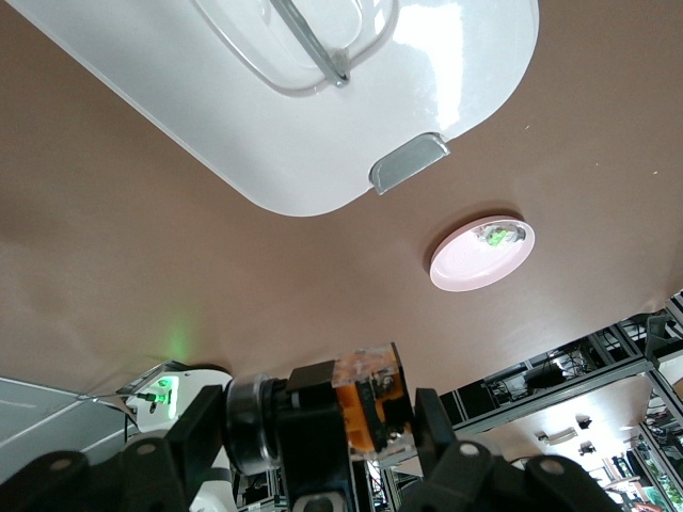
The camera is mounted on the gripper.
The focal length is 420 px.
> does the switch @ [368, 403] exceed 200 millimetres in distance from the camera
No
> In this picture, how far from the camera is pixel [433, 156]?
Around 318 millimetres.
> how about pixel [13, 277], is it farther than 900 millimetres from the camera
No
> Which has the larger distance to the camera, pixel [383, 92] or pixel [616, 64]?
Looks like pixel [616, 64].
